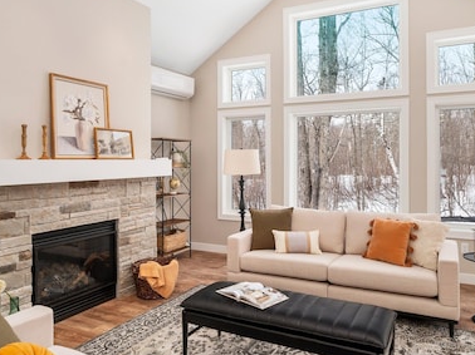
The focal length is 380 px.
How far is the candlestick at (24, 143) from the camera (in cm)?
313.5
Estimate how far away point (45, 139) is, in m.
3.29
